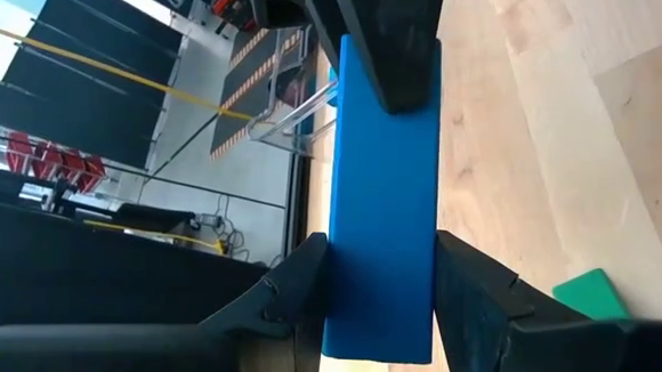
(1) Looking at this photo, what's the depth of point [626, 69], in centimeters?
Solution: around 21.9 centimetres
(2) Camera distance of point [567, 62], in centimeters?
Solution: around 24.9 centimetres
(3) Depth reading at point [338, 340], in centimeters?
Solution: around 9.1 centimetres
